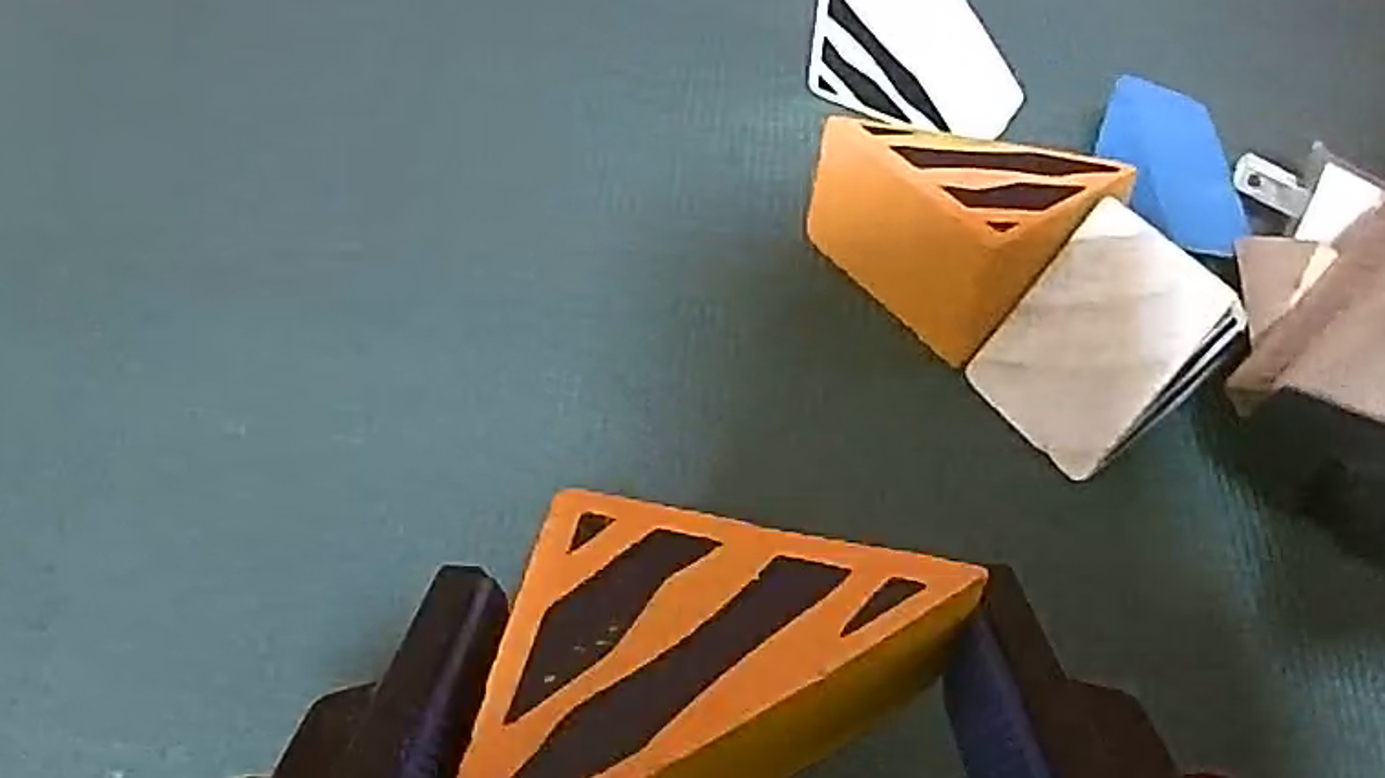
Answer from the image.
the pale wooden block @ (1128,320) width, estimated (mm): 41
